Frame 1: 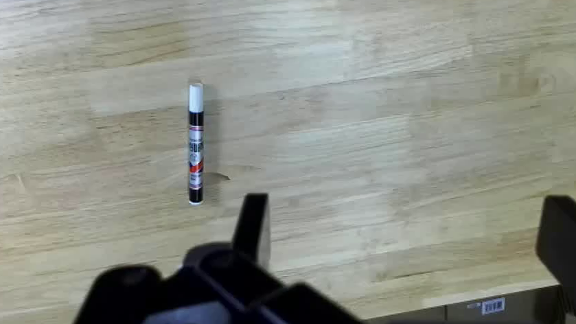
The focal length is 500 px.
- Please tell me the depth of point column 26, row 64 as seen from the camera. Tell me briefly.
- Looks like 20.0 inches.
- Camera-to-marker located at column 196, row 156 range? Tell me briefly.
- Estimated at 22.0 inches.
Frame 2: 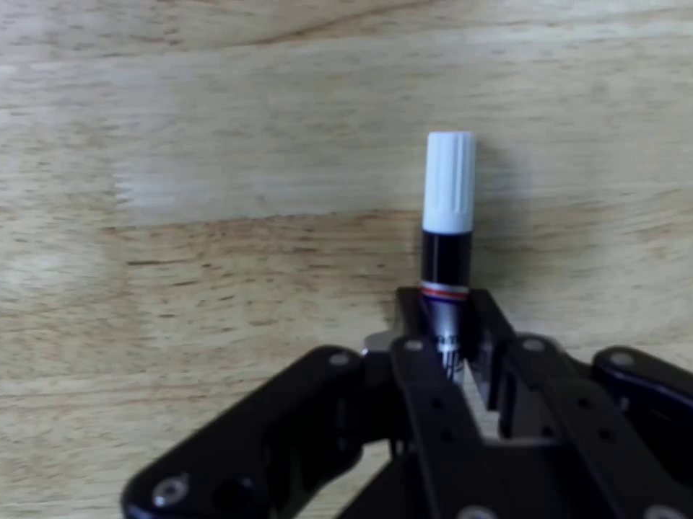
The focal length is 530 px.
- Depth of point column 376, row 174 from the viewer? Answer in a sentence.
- It's roughly 6.4 inches from the lens.
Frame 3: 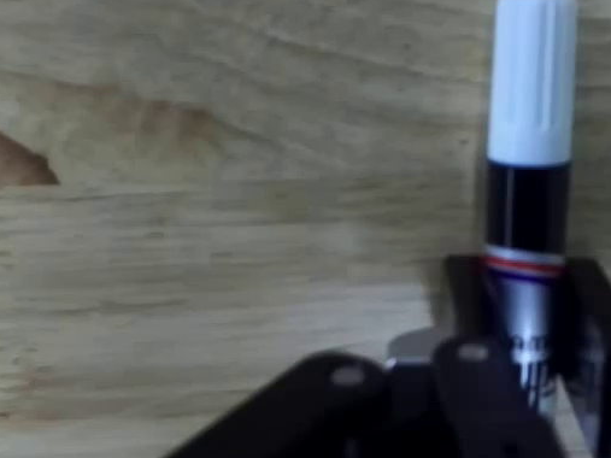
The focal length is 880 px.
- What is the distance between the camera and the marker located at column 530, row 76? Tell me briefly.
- Around 5.9 inches.
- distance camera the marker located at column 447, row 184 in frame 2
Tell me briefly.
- Around 6.0 inches.
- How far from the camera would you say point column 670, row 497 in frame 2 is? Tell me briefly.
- Around 2.9 inches.
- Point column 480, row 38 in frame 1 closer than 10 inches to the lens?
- no
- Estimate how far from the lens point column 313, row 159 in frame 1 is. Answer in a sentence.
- I'd estimate 23.4 inches.
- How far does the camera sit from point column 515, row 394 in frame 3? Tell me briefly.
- 4.5 inches.
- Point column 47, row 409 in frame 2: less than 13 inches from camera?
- yes
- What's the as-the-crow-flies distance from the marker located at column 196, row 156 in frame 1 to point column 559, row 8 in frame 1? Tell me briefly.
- About 16.8 inches.
